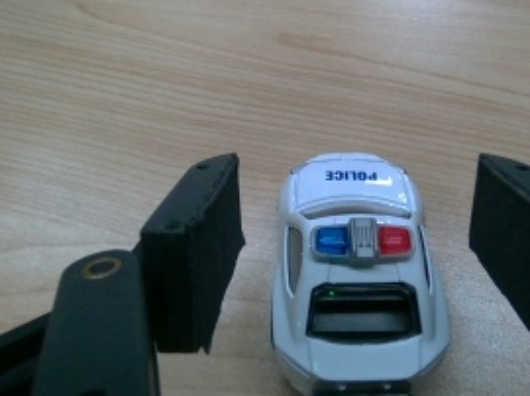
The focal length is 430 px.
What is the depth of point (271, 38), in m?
0.174
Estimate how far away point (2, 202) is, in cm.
13.6
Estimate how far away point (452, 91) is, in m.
0.161
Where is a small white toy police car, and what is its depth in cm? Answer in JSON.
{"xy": [358, 306], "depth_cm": 9.1}
